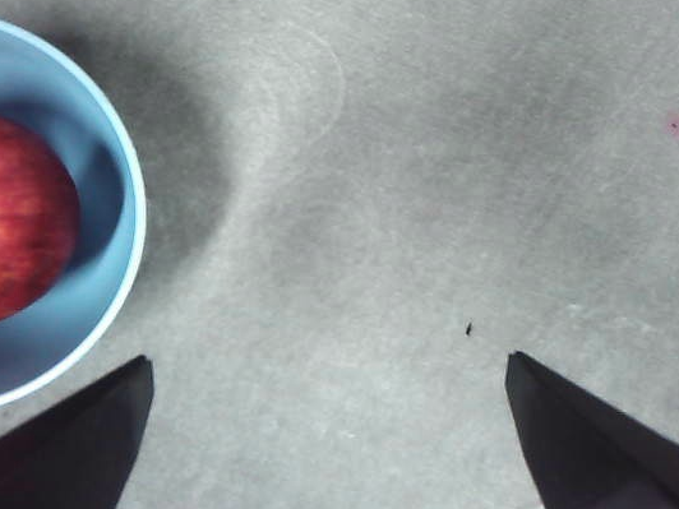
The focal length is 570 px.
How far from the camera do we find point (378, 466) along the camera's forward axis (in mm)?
248

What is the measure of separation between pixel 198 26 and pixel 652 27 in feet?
0.66

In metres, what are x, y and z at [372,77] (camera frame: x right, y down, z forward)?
(0.014, -0.075, 0.242)

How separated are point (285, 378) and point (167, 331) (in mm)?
52

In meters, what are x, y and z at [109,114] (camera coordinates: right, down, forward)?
(-0.069, -0.042, 0.170)

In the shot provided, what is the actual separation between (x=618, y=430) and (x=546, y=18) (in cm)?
21.5

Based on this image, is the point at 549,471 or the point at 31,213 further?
the point at 31,213

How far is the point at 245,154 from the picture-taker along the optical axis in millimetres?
235

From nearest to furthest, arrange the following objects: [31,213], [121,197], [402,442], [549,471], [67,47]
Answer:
1. [549,471]
2. [31,213]
3. [121,197]
4. [67,47]
5. [402,442]

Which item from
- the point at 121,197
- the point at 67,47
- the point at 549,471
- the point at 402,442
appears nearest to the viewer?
the point at 549,471

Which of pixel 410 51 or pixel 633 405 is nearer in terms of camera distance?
pixel 410 51

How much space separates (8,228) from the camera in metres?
0.16

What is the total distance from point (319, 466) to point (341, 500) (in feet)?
0.06

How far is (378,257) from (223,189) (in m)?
0.07

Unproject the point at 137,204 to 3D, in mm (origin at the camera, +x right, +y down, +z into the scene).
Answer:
(-61, -15, 173)

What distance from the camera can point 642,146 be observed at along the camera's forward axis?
261mm

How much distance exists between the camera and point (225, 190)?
0.23 metres

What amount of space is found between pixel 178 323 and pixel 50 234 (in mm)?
71

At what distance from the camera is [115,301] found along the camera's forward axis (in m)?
0.18

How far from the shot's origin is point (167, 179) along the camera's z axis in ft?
0.76

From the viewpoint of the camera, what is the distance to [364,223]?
24.4cm

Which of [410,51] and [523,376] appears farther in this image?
[410,51]

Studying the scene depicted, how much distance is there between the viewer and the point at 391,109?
24.4 centimetres
